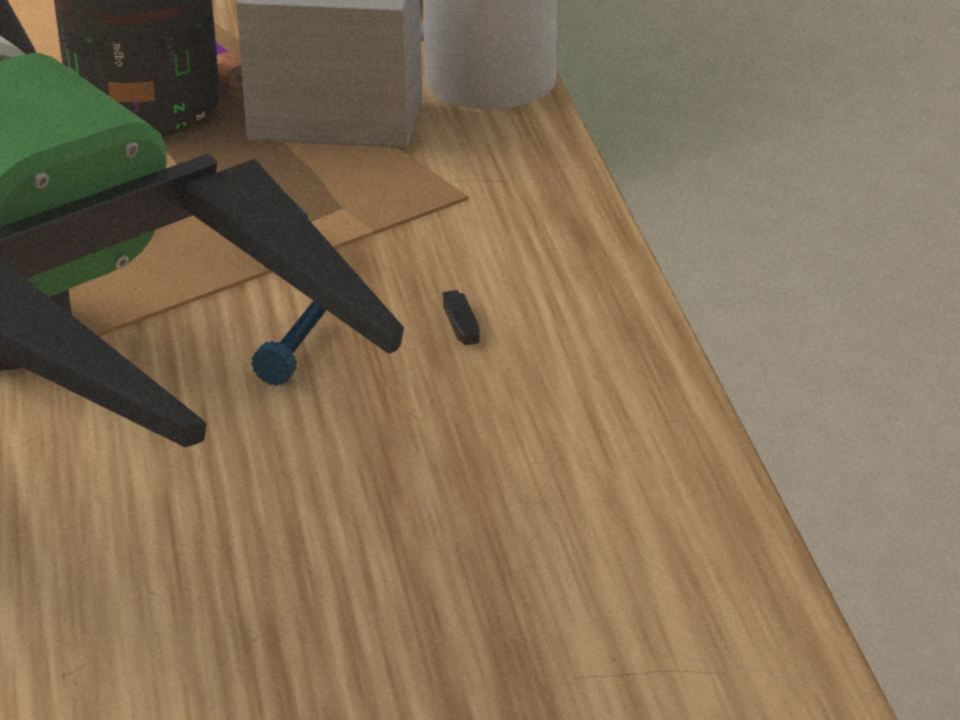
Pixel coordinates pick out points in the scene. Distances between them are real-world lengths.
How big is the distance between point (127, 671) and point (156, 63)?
0.41 meters

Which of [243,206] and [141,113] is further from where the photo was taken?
[141,113]

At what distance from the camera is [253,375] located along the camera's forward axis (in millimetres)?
965

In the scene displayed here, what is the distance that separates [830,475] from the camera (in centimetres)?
225.0

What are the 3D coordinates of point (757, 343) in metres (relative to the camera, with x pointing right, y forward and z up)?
(0.315, 2.454, 0.019)

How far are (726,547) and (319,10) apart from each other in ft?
1.27

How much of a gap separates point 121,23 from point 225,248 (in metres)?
0.14

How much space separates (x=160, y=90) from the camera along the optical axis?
1.12 m

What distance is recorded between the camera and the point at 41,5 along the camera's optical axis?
1.28m

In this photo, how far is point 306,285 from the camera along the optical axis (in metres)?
0.66

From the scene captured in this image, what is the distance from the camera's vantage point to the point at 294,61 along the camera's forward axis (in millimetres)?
1112

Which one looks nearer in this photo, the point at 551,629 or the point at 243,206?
the point at 243,206

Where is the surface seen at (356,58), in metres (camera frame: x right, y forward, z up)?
(-0.063, 1.107, 0.154)

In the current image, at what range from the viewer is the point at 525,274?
103.3 cm

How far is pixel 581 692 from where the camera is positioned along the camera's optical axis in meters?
0.79

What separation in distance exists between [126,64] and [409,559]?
377 millimetres

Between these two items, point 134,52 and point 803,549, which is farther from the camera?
point 134,52

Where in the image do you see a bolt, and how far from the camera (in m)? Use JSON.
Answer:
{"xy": [280, 354], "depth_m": 0.947}
